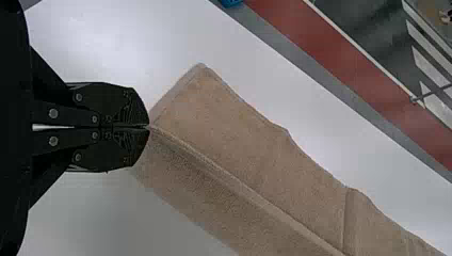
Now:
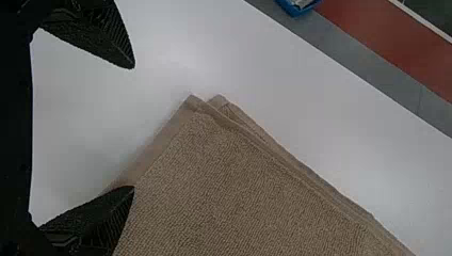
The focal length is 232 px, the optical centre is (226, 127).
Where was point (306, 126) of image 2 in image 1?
[242, 74]
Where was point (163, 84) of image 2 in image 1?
[155, 44]
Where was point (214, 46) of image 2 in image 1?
[183, 22]
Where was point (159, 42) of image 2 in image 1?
[147, 16]
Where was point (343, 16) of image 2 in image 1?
[269, 10]
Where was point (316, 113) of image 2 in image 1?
[248, 68]
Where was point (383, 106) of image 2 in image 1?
[286, 66]
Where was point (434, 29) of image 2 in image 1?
[335, 27]
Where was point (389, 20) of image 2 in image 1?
[304, 17]
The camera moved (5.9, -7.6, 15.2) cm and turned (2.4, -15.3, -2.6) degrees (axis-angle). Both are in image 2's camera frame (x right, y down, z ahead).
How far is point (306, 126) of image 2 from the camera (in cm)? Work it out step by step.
In image 1: (242, 74)
Lens distortion: small
With the camera's turn undone = (242, 74) rotated by (-2.4, 15.3, 2.6) degrees = (309, 84)
Parallax in y = 84 - 126 = -42 px
Pixels from centre = 84 - 127 = -43 px
Depth = (focal length * move down - pixels from centre * move ahead) / parallax = (232 * (-7.6) - (-43) * 15.2) / (-42) = (-1763.2 - (-653.6)) / (-42) = -1109.6 / (-42) = 26.4 cm
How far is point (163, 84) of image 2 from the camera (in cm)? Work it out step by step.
In image 1: (155, 44)
Lens distortion: small
With the camera's turn undone = (155, 44) rotated by (-2.4, 15.3, 2.6) degrees = (223, 56)
Parallax in x = 223 - 163 = 60 px
Pixels from centre = 223 - 226 = -3 px
Depth = (focal length * move right - pixels from centre * move ahead) / parallax = (232 * 5.9 - (-3) * 15.2) / 60 = (1368.8 - (-45.6)) / 60 = 1414.4 / 60 = 23.6 cm
